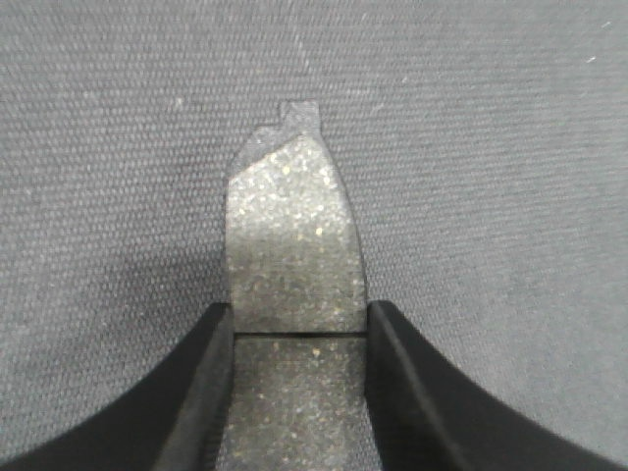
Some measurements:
Tell me which of the spot at pixel (x=519, y=46) and the spot at pixel (x=562, y=443) is more distant from the lens.
[A] the spot at pixel (x=562, y=443) [B] the spot at pixel (x=519, y=46)
B
How much deeper does the spot at pixel (x=436, y=330) sit in the image than the spot at pixel (x=214, y=332)?
[A] 4.0 centimeters [B] 8.3 centimeters
B
Ranking the spot at pixel (x=558, y=415) and the spot at pixel (x=383, y=97) by distance from the camera, which comes out farther?
[A] the spot at pixel (x=383, y=97) [B] the spot at pixel (x=558, y=415)
B
Give the 3D distance separating the spot at pixel (x=436, y=330) and the spot at pixel (x=211, y=131).
[A] 22.2 centimeters [B] 10.8 centimeters [C] 5.3 centimeters [D] 2.6 centimeters
B
How far is the spot at pixel (x=214, y=332) to the spot at pixel (x=383, y=97)?
[A] 10.2 centimeters [B] 45.5 centimeters [C] 21.5 centimeters [D] 96.2 centimeters
A
How far is the spot at pixel (x=211, y=131) from where the picture was taken?
[A] 7.1 centimeters [B] 14.9 centimeters
B
